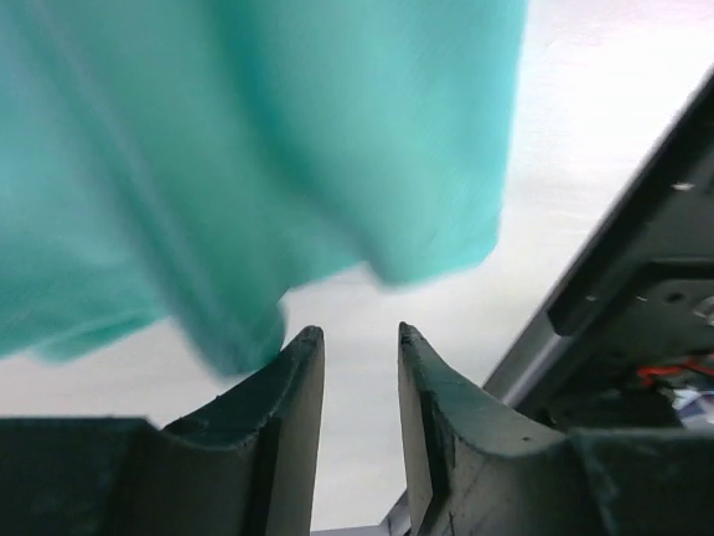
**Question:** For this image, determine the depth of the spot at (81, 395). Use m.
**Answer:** The camera is 0.199m from the spot at (81, 395).

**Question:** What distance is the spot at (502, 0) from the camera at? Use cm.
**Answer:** It's 9.8cm away.

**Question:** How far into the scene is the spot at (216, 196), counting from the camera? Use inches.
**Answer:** About 5.2in.

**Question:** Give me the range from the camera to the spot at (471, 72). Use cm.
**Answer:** 11.1cm.

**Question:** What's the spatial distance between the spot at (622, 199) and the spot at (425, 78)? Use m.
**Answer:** approx 0.088m

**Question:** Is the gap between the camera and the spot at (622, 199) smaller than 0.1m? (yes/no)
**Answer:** no

